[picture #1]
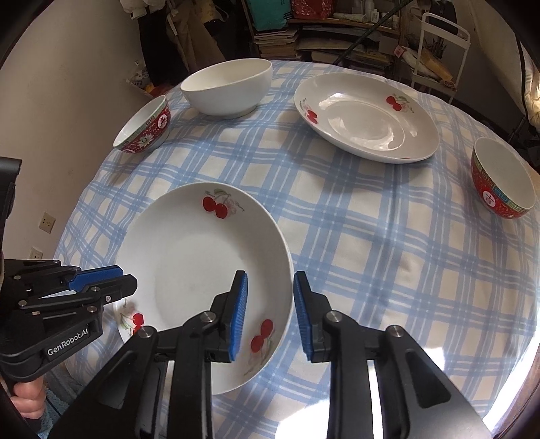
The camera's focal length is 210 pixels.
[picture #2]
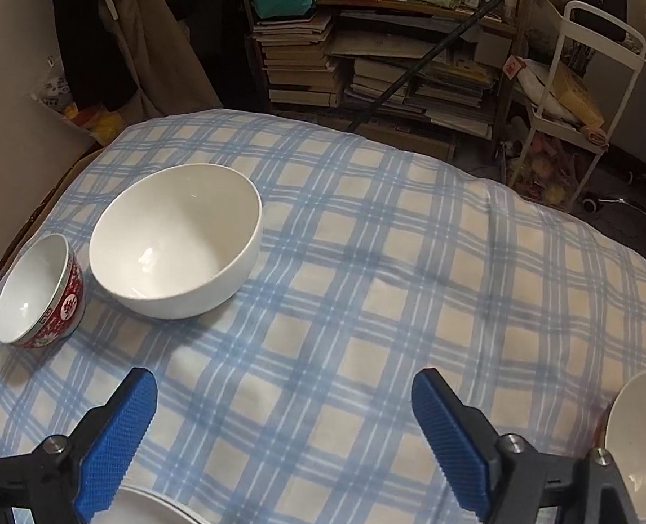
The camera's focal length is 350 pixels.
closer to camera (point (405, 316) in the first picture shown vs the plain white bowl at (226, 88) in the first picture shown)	point (405, 316) in the first picture shown
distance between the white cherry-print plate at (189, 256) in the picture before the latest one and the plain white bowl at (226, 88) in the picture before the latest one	19.0 centimeters
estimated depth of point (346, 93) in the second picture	87.4 centimeters
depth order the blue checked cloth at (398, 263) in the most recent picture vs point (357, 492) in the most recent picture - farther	the blue checked cloth at (398, 263) in the most recent picture
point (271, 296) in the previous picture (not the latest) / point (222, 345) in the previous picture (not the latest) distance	8.6 centimeters
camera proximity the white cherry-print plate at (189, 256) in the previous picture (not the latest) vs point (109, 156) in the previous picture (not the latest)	the white cherry-print plate at (189, 256) in the previous picture (not the latest)
